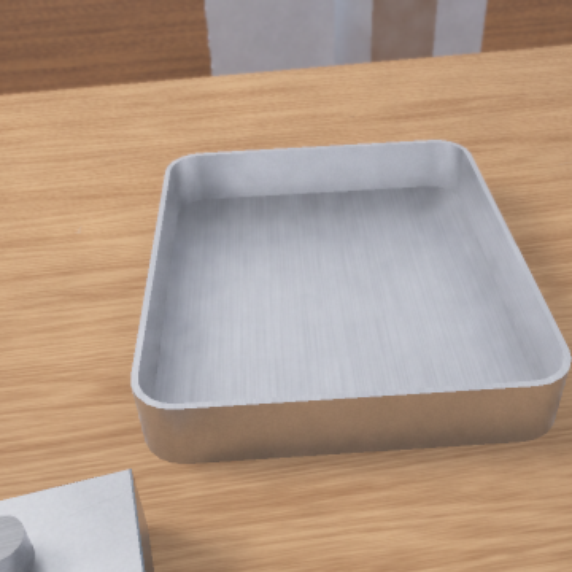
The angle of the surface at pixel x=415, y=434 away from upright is 0°.
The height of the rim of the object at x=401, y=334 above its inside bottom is 21 mm.
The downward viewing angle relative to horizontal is 39°.
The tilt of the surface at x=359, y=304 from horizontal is 0°.
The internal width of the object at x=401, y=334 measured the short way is 119 mm.
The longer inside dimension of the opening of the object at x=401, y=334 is 137 mm.
